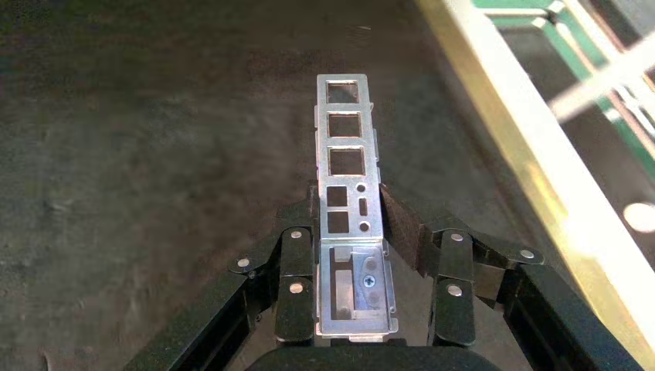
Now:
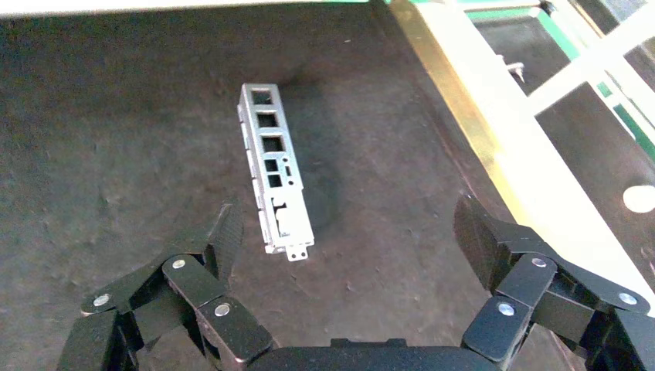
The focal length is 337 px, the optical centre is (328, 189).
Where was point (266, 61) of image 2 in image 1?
[274, 43]
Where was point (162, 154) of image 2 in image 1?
[138, 148]
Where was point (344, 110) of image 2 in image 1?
hidden
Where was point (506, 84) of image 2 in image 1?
[531, 90]
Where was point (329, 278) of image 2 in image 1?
hidden
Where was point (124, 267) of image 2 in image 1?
[75, 298]
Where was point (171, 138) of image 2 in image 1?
[151, 128]
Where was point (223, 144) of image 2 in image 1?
[217, 139]
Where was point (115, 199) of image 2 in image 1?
[70, 204]
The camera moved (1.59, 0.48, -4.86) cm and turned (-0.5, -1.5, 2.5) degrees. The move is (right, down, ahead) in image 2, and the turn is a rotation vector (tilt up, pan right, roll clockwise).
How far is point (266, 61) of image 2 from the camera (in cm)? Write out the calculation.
Match in image 1: (274, 43)
Lens distortion: small
Corrected for the turn = (274, 43) rotated by (0.5, 1.5, -2.5) degrees = (276, 42)
Shift in y = 42 - 61 = -19 px
Pixels from centre = 42 - 189 = -147 px
Depth = (focal length × move down - pixels from centre × move ahead) / shift = (337 × 0.48 - (-147) × (-4.86)) / (-19) = (161.76 - 714.42) / (-19) = -552.66 / (-19) = 29.1 cm
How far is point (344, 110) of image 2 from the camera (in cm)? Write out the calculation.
Match in image 1: hidden, so can't triangulate
Depth by eye ≈ 30.6 cm
